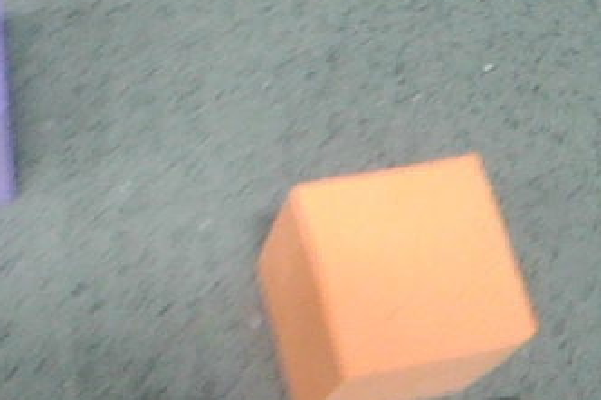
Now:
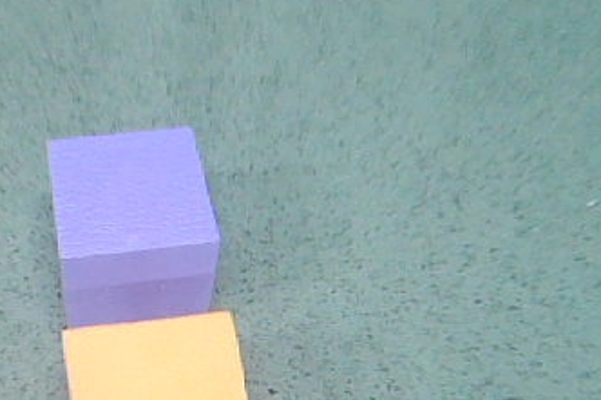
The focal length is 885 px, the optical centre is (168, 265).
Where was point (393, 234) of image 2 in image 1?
[253, 99]
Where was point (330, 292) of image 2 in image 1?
[165, 170]
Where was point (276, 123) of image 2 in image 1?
out of view
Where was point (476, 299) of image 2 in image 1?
hidden
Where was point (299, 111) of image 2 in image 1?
out of view
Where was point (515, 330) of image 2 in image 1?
hidden
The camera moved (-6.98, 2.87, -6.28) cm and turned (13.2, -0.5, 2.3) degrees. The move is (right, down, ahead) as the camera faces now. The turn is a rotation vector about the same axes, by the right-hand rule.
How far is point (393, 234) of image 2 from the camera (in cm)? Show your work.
In image 1: (253, 99)
Lens distortion: small
With the camera's turn undone = (253, 99) rotated by (-13.2, 0.5, -2.3) degrees = (257, 301)
Disparity in x = 257 − 393 = -136 px
Pixels from centre = 257 − 168 = 89 px
Depth = (focal length × move right − pixels from centre × move ahead) / disparity = (885 × (-6.98) − 89 × (-6.28)) / (-136) = (-6177.3 − (-558.92)) / (-136) = -5618.38 / (-136) = 41.3 cm
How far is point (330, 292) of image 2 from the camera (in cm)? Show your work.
In image 1: (165, 170)
Lens distortion: small
With the camera's turn undone = (165, 170) rotated by (-13.2, 0.5, -2.3) degrees = (173, 375)
Disparity in x = 173 − 330 = -157 px
Pixels from centre = 173 − 168 = 5 px
Depth = (focal length × move right − pixels from centre × move ahead) / disparity = (885 × (-6.98) − 5 × (-6.28)) / (-157) = (-6177.3 − (-31.4)) / (-157) = -6145.9 / (-157) = 39.1 cm
